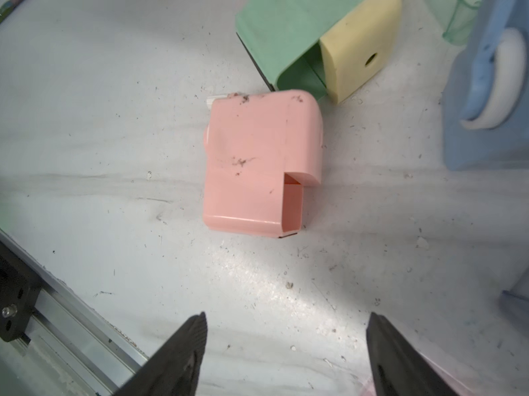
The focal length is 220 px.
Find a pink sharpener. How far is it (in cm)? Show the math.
Pixel: (263, 132)
Opposite edges: (262, 235), (263, 94)
Apparent size = sqrt((263 - 262)**2 + (235 - 94)**2) = 141 px
Real size ~ 7.3 cm
Depth = focal length * real size / apparent size = 220 * 7.3 / 141 = 11.4 cm
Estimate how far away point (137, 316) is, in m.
0.203
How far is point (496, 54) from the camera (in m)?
0.081
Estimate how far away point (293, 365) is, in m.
0.164
